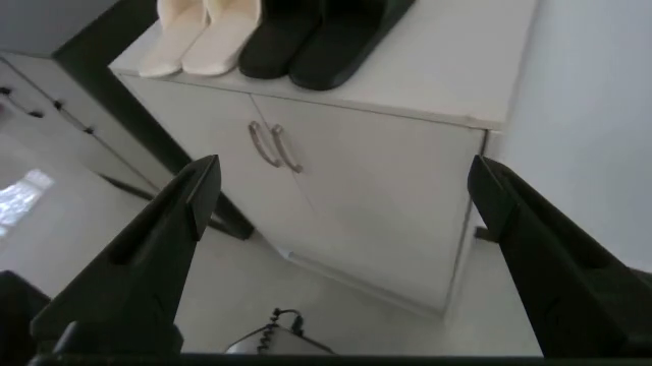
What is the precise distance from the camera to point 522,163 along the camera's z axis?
2.056 ft

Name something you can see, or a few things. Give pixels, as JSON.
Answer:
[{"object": "handles", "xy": [284, 155]}]
